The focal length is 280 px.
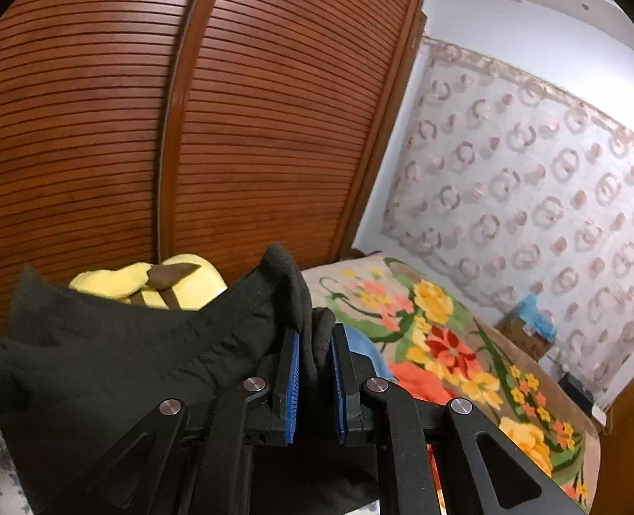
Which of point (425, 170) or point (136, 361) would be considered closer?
point (136, 361)

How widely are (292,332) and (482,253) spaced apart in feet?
5.870

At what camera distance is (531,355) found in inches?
44.41

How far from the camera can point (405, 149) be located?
5.890ft

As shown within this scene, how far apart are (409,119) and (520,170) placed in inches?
33.68

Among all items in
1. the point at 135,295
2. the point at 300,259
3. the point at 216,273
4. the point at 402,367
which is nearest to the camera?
the point at 135,295

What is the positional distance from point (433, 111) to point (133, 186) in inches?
71.24

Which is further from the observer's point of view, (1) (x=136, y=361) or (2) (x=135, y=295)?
(2) (x=135, y=295)

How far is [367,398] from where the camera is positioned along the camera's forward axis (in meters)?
0.070

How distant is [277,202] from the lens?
815mm

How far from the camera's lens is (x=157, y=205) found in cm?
56.0

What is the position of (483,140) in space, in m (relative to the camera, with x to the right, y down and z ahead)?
(1.041, -0.734, 1.383)

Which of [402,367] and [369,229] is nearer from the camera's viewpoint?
[402,367]

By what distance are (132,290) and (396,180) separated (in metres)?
1.854

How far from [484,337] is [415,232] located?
1072mm

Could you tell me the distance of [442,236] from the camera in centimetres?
172.6

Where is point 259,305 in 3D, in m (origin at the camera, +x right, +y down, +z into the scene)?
(-0.029, 0.024, 0.136)

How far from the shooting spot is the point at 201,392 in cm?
12.9

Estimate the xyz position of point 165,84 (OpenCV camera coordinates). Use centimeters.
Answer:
(-33.0, -38.0, 44.7)

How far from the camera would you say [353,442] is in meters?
0.061

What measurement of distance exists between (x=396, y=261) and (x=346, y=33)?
0.935 m

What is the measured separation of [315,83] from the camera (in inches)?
25.81

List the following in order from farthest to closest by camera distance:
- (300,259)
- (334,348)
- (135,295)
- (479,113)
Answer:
(479,113), (300,259), (135,295), (334,348)
